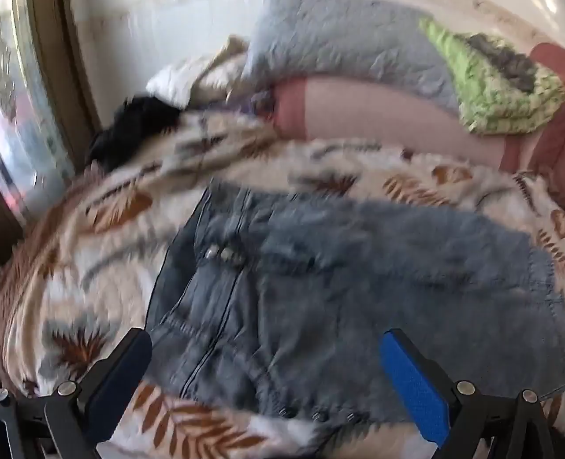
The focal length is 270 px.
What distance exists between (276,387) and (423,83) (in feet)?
2.450

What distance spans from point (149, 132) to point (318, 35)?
54.7 centimetres

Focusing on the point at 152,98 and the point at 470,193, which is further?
the point at 152,98

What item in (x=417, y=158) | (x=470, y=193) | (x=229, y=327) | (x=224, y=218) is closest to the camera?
(x=229, y=327)

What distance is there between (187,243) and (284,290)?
6.38 inches

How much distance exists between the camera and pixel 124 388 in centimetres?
7.0

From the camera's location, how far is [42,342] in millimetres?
245

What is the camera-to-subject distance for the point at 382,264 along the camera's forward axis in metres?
0.328

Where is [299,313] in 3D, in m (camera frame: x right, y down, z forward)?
(0.018, 0.087, 0.271)

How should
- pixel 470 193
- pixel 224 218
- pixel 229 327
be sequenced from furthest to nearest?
pixel 470 193 → pixel 224 218 → pixel 229 327

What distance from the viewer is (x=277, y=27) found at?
0.578m

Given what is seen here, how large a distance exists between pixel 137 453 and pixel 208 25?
116.3 cm

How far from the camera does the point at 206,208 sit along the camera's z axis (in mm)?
418

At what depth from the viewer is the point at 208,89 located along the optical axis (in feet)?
2.210

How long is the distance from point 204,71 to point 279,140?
302 mm

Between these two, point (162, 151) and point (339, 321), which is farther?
point (162, 151)

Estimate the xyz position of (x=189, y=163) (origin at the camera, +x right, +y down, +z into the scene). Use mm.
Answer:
(-192, -141, 535)

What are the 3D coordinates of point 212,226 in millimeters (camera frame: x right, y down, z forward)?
(-100, -5, 379)

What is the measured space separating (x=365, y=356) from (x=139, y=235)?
379 millimetres

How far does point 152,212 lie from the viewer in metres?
0.446

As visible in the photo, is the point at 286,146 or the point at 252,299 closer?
the point at 252,299

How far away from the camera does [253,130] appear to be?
2.214 ft

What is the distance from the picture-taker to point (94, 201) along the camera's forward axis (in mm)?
487
